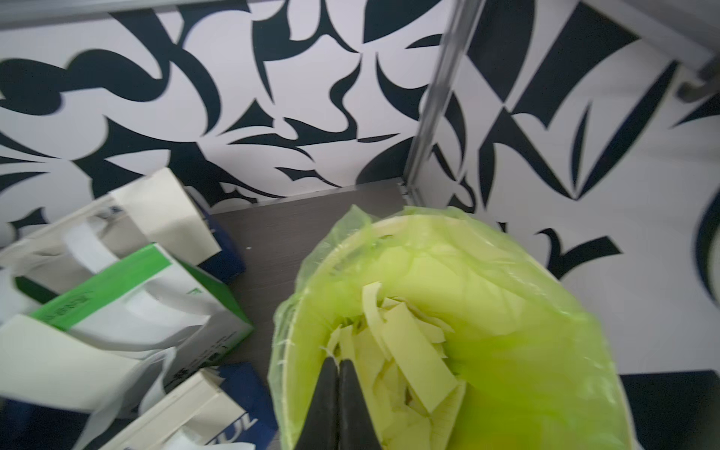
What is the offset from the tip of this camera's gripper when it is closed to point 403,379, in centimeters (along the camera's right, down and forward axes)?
(8.6, 16.4, 28.5)

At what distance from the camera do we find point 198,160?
0.516 m

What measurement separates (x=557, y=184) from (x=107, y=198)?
1.761 ft

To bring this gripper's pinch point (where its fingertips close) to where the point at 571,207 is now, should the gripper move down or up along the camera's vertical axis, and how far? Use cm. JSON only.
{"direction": "up", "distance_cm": 7.2}

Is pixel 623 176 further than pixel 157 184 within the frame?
No

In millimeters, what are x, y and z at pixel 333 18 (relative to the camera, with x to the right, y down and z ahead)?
(-19, -284, 367)

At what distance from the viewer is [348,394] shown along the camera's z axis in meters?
0.073

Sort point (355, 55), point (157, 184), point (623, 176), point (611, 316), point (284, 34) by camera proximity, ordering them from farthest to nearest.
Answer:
1. point (355, 55)
2. point (284, 34)
3. point (157, 184)
4. point (611, 316)
5. point (623, 176)

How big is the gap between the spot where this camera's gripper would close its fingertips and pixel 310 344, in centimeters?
16.5

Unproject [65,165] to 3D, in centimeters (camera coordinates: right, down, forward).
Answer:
(-51.9, -10.6, 46.4)

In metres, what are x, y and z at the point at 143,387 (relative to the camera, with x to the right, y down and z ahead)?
(-0.257, 0.189, 0.318)

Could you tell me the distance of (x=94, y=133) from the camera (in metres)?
0.430

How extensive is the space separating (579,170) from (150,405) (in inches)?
19.50

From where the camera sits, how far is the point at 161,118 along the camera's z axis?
1.422ft

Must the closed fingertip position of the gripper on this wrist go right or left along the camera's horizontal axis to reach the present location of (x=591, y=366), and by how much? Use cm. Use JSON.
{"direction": "right", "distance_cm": 19.3}

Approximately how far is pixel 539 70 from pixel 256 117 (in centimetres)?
43.3

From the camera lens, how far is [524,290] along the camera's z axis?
23.7cm

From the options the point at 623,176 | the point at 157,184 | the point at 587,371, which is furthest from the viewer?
the point at 157,184

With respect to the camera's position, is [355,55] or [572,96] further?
[355,55]

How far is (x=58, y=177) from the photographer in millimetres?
479

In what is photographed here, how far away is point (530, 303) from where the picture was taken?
9.44 inches

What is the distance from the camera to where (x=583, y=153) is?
26.8 centimetres

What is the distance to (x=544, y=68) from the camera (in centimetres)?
29.7

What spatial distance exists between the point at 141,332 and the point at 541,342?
0.430 m

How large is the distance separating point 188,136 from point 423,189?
0.522 metres

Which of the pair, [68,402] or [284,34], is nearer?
[68,402]

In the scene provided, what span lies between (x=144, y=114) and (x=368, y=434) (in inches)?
21.54
